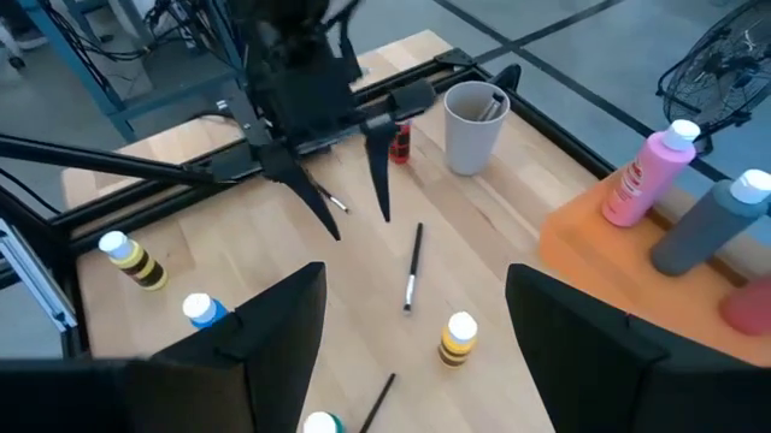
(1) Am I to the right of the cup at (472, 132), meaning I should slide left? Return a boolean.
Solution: False
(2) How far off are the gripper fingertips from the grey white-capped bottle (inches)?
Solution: Approximately 17.6 inches.
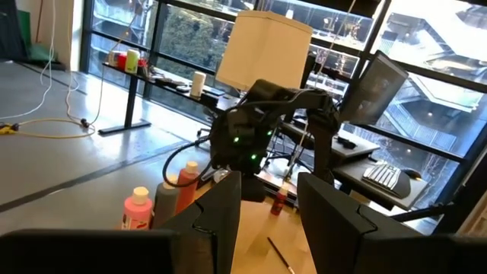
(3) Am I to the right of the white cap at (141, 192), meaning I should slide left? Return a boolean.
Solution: True
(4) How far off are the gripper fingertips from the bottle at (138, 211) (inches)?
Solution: Approximately 16.3 inches.
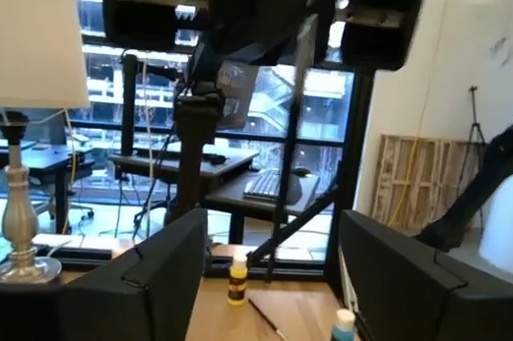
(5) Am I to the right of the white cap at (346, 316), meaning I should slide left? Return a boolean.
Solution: False
